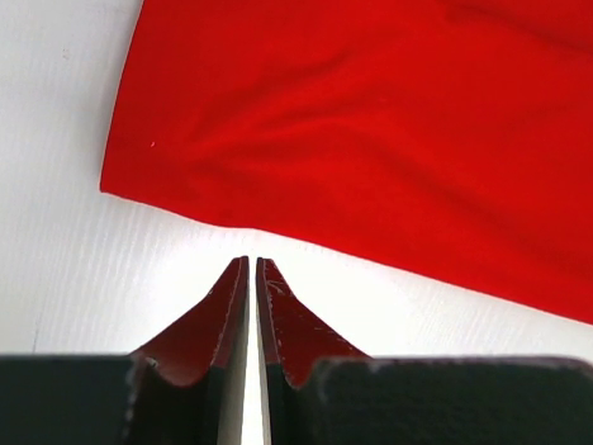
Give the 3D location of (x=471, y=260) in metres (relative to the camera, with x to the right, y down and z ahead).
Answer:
(0.092, 0.020, 0.271)

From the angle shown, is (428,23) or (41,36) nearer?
(41,36)

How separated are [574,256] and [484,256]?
2.06 inches

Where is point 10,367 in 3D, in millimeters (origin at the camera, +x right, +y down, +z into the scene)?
(-19, 10, 32)

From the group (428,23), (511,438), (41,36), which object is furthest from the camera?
(428,23)

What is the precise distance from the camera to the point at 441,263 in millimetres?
269

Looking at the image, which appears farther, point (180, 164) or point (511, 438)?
point (180, 164)

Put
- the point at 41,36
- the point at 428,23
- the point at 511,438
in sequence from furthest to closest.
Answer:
1. the point at 428,23
2. the point at 41,36
3. the point at 511,438

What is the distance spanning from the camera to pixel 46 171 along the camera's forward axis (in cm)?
22.0

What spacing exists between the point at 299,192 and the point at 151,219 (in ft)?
0.240

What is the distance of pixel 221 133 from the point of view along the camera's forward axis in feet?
0.750

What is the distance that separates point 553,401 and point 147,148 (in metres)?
0.214

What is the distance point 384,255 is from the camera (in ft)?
0.859

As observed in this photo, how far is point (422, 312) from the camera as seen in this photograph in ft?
0.911

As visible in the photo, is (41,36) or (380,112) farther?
(380,112)

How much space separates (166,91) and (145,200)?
52mm

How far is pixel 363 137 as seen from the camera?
24.2 cm

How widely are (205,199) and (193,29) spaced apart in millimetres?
77

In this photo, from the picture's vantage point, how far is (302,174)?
0.792 ft

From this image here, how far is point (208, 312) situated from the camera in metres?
0.099

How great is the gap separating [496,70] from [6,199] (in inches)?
9.42

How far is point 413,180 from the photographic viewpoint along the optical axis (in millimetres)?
252

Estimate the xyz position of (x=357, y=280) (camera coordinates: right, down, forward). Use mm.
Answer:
(32, 30, 265)
